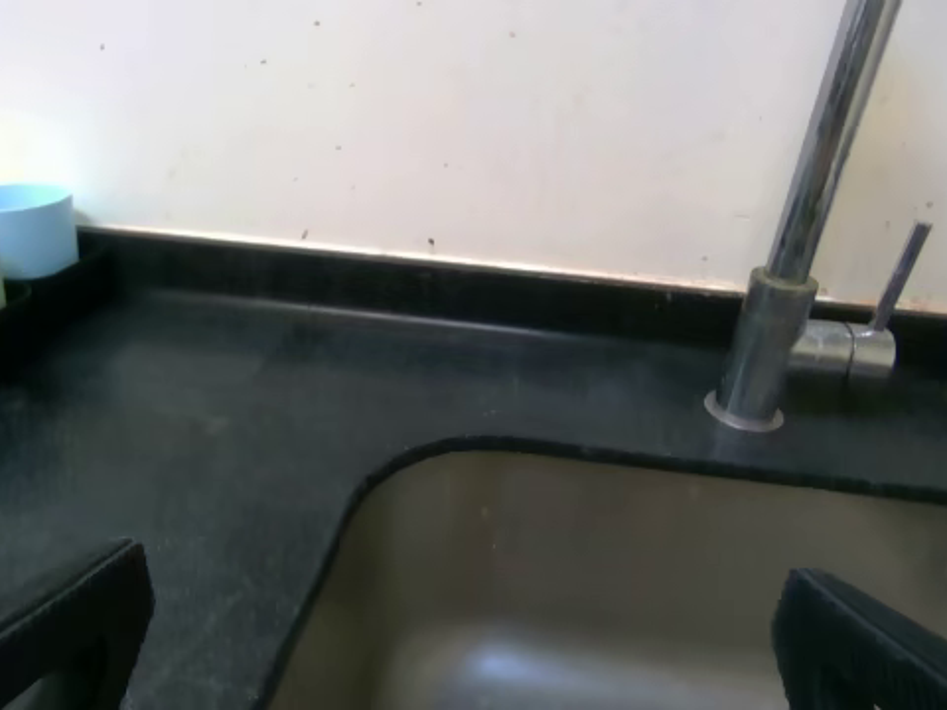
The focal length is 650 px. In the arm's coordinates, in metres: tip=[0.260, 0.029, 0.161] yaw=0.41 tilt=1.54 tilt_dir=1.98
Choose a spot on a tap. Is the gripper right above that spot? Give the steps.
Tap: at (811, 219)
Where the gripper would land: below the image
Offset right in the image ≈ 0.181 m
Offset up in the image ≈ 0.271 m
Image right, in the arm's axes = (cos(yaw), sin(yaw)) = (cos(0.41), sin(0.41)) = (0.917, 0.399)
Image up, in the arm's axes = (-sin(yaw), cos(yaw)) = (-0.399, 0.917)
Move = offset right × image right + offset up × image up = 0.181 × (0.917, 0.399) + 0.271 × (-0.399, 0.917) = (0.058, 0.321) m
New position = tip + move = (0.260, 0.029) + (0.058, 0.321) = (0.318, 0.350) m
Length of the move = √(0.058² + 0.321²) = 0.326 m
Lined up (within 0.02 m)? 0.326 ≥ 0.02, so no
